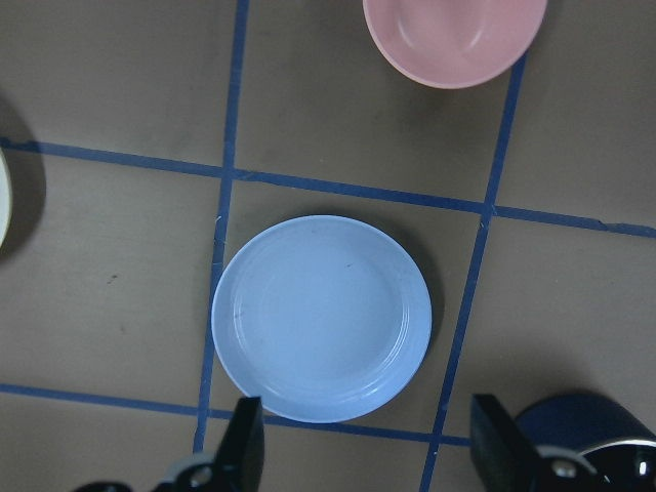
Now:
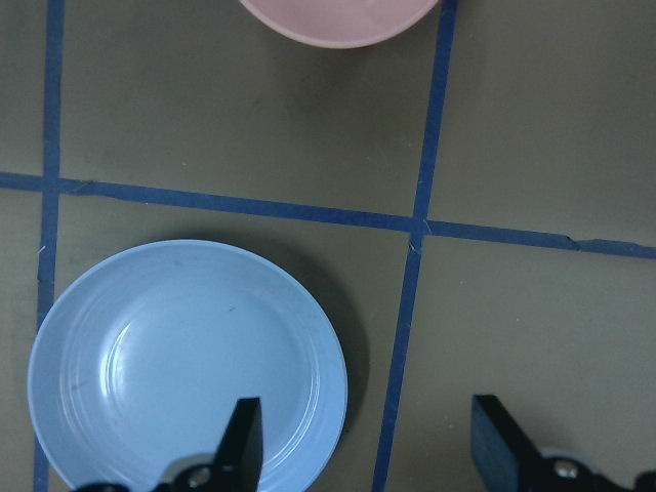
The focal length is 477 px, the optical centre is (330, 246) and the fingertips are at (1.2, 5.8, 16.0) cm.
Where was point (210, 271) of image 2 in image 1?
[336, 237]
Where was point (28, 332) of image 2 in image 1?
[203, 276]
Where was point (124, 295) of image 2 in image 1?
[275, 253]
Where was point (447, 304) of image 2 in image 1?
[504, 267]
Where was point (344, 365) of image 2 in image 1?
[430, 308]
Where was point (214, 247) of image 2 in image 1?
[343, 221]
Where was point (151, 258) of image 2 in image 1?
[296, 227]
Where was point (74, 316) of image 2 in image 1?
[241, 266]
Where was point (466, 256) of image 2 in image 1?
[521, 233]
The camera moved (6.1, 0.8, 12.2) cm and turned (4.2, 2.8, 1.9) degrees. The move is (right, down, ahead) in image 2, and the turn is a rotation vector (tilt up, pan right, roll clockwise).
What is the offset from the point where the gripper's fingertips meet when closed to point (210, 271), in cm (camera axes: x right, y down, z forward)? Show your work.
Same point in image 1: (336, 237)
Lens distortion: small
With the camera's turn undone = (336, 237) rotated by (-4.2, -2.8, -1.9) degrees = (313, 272)
Disparity in x = 313 - 210 = 103 px
Pixels from centre = 313 - 330 = -17 px
Depth = (focal length * move right - pixels from centre * move ahead) / disparity = (477 * 6.1 - (-17) * 12.2) / 103 = (2909.7 - (-207.4)) / 103 = 3117.1 / 103 = 30.3 cm
Right of the camera = (x - centre x) * depth / focal length = (210 - 330) * 30.3 / 477 = -7.6 cm
Down from the camera = (y - centre y) * depth / focal length = (271 - 246) * 30.3 / 477 = 1.6 cm
Offset = (right, down, depth) - fingertips = (-7.6, 1.6, 30.3) - (1.2, 5.8, 16.0) = (-8.8, -4.2, 14.3) cm
If I closed now, would that point be between the fingertips? no
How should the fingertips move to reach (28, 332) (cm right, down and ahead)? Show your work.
Same point in image 1: (203, 276)
Lens distortion: small
With the camera's turn undone = (203, 276) rotated by (-4.2, -2.8, -1.9) degrees = (178, 317)
Disparity in x = 178 - 28 = 150 px
Pixels from centre = 178 - 330 = -152 px
Depth = (focal length * move right - pixels from centre * move ahead) / disparity = (477 * 6.1 - (-152) * 12.2) / 150 = (2909.7 - (-1854.4)) / 150 = 4764.1 / 150 = 31.8 cm
Right of the camera ≈ -20.3 cm
Down from the camera ≈ 5.8 cm
Offset = (right, down, depth) - fingertips = (-20.3, 5.8, 31.8) - (1.2, 5.8, 16.0) = (-21.5, 0.0, 15.8) cm
If I closed now, would that point be between the fingertips? no
